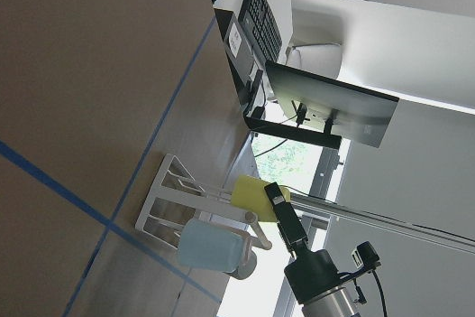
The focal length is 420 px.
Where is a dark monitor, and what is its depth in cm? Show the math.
Location: (360, 111)
Opposite edges: (273, 89), (388, 123)
Apparent size = √((388 − 273)² + (123 − 89)²) = 120 px
Actual size ≈ 31.3 cm
Distance from the camera = focal length × actual size / apparent size = 420 × 31.3 / 120 = 109.5 cm
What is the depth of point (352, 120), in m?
1.13
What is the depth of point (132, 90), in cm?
55.5
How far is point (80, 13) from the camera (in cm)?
42.9
